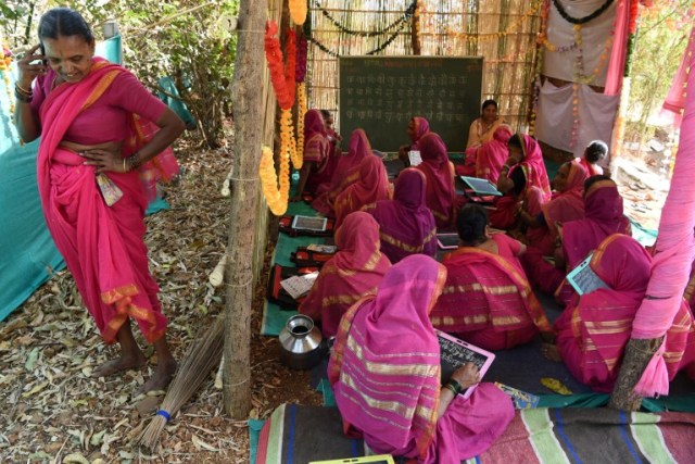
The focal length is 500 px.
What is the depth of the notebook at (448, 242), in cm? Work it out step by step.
Opposite edges: (437, 241), (459, 241)
Actual span ~ 22.4 cm
Span in the image = 459 - 437 = 22 px
Distance = focal length * actual span / span in the image = 500 * 22.4 / 22 = 509.1 cm
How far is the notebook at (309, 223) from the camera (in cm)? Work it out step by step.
Opposite edges: (292, 222), (327, 225)
Actual span ~ 36.3 cm
Span in the image = sqrt((327 - 292)**2 + (225 - 222)**2) = 35 px
Distance = focal length * actual span / span in the image = 500 * 36.3 / 35 = 518.6 cm
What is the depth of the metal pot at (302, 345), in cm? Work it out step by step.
Opposite edges: (302, 314), (302, 370)
Actual span ~ 34.8 cm
Span in the image = 370 - 314 = 56 px
Distance = focal length * actual span / span in the image = 500 * 34.8 / 56 = 310.7 cm
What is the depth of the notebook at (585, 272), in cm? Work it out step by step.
Opposite edges: (591, 253), (607, 288)
Actual span ~ 21.7 cm
Span in the image = sqrt((607 - 591)**2 + (288 - 253)**2) = 38 px
Distance = focal length * actual span / span in the image = 500 * 21.7 / 38 = 285.5 cm
